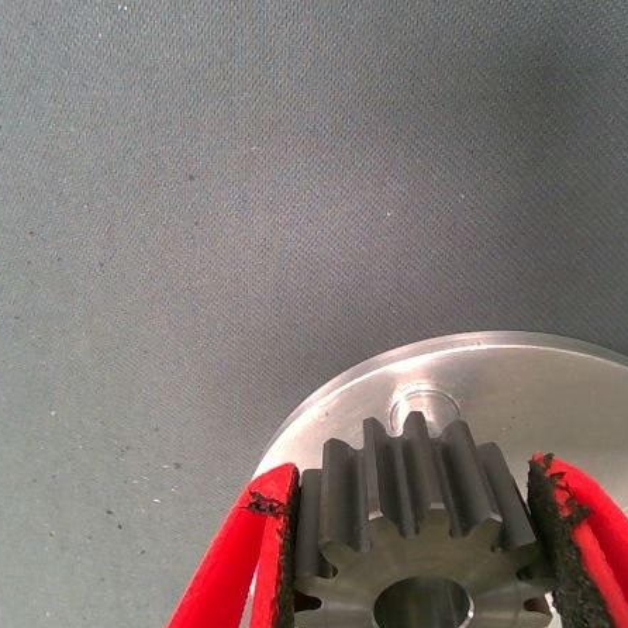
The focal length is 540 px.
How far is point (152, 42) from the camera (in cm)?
10.1
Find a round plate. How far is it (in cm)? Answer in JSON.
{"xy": [568, 397], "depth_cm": 12.1}
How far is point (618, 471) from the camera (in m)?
0.129
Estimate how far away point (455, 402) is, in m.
0.122
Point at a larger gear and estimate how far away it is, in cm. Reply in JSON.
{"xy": [421, 578], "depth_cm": 8.2}
